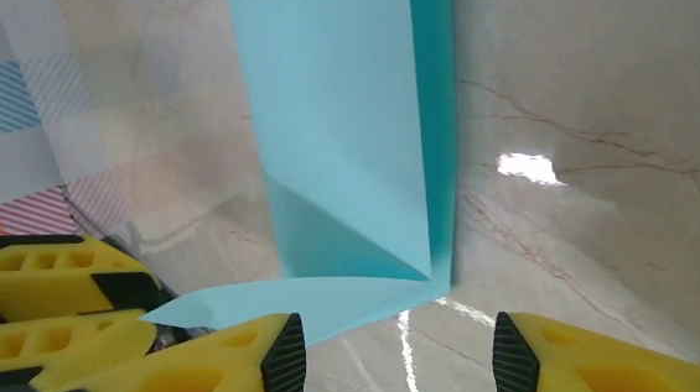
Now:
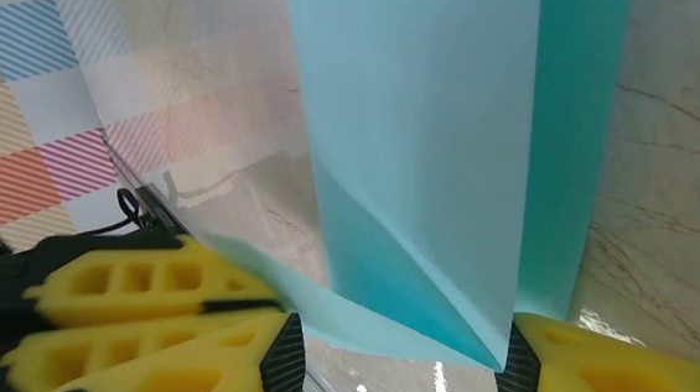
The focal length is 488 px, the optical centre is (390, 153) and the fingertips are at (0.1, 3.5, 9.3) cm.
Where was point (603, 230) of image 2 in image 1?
[466, 186]
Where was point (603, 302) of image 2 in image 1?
[474, 242]
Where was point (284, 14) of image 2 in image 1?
[236, 57]
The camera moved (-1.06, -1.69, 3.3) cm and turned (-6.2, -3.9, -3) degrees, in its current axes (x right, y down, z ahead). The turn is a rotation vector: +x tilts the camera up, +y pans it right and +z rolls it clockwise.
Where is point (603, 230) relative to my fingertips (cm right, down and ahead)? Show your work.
Same point in image 1: (466, 186)
Lens distortion: small
Corrected for the turn = (466, 186) rotated by (6.2, 3.9, 3) degrees = (500, 138)
Parallax in x = 500 - 603 = -103 px
Pixels from centre = 500 - 390 = 110 px
Depth = (focal length × move right - pixels from centre × move ahead) / parallax = (488 × (-1.06) - 110 × 3.3) / (-103) = (-517.28 - 363) / (-103) = -880.28 / (-103) = 8.5 cm
Right of the camera = (x - centre x) × depth / focal length = (603 - 390) × 8.5 / 488 = 3.7 cm
Down from the camera = (y - centre y) × depth / focal length = (230 - 153) × 8.5 / 488 = 1.3 cm
From the fingertips = (right, down, depth) - fingertips = (3.7, 1.3, 8.5) - (0.1, 3.5, 9.3) = (3.6, -2.2, -0.8) cm
Would closing now pinch that exact spot? no
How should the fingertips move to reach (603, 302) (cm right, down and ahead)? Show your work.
Same point in image 1: (474, 242)
Lens distortion: small
Corrected for the turn = (474, 242) rotated by (6.2, 3.9, 3) degrees = (504, 194)
Parallax in y = 194 - 302 = -108 px
Pixels from centre = 194 - 153 = 41 px
Depth = (focal length × move down - pixels from centre × move ahead) / parallax = (488 × (-1.69) - 41 × 3.3) / (-108) = (-824.72 - 135.3) / (-108) = -960.02 / (-108) = 8.9 cm
Right of the camera = (x - centre x) × depth / focal length = (603 - 390) × 8.9 / 488 = 3.9 cm
Down from the camera = (y - centre y) × depth / focal length = (302 - 153) × 8.9 / 488 = 2.7 cm
From the fingertips = (right, down, depth) - fingertips = (3.9, 2.7, 8.9) - (0.1, 3.5, 9.3) = (3.8, -0.8, -0.4) cm
Would closing now pinch that exact spot? maybe
